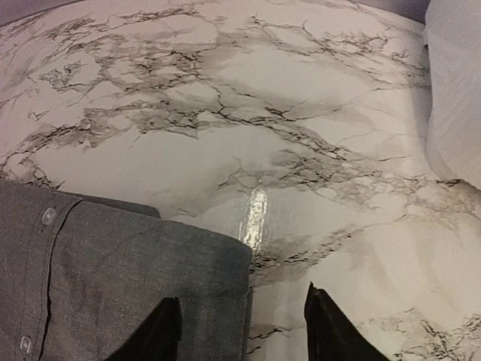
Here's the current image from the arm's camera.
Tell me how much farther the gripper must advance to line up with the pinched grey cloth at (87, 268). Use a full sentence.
The forward distance from the fingertips along the gripper's pointing direction to the pinched grey cloth is 0.9 inches.
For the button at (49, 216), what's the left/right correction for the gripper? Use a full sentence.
The off-center distance of the button at (49, 216) from the gripper centerline is 4.6 inches left.
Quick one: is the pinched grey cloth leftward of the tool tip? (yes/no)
yes
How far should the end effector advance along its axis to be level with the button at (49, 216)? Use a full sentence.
Measured along the approach axis, the fingertips are short of the button at (49, 216) by 1.9 inches.
